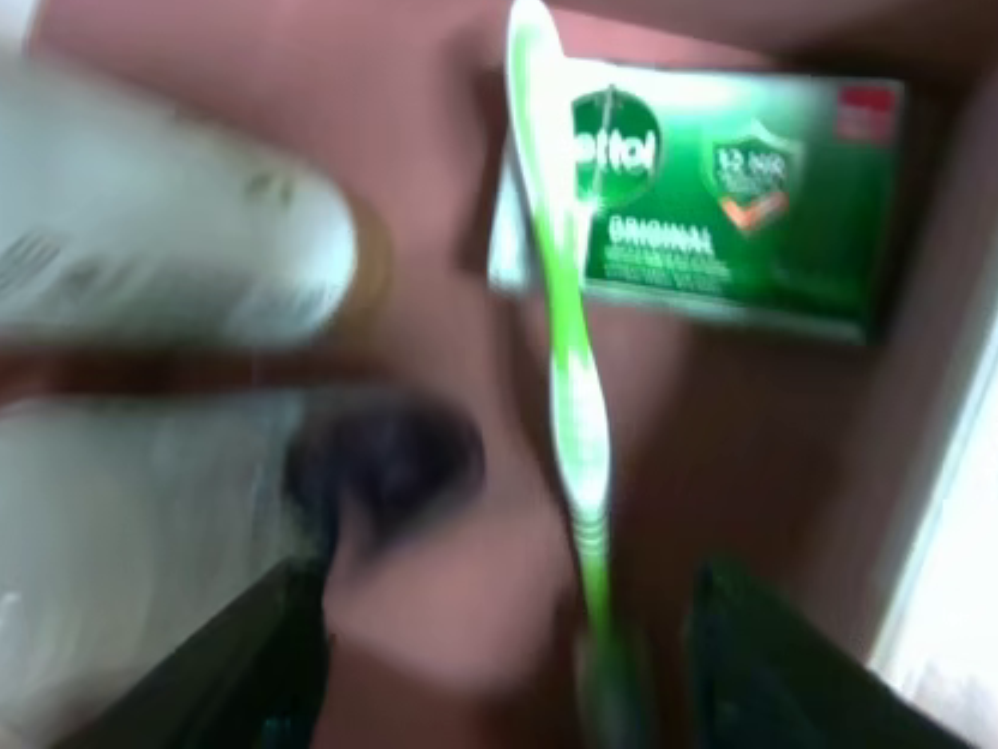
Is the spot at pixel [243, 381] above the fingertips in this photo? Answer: Yes.
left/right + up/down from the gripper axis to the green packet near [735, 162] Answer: The in-plane displacement from the gripper axis to the green packet near [735, 162] amounts to 2.2 inches to the right and 1.1 inches up.
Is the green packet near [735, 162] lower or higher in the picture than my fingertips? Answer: In the picture, the green packet near [735, 162] appears higher than the fingertips.
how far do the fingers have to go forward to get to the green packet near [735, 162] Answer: Roughly 3.8 inches.
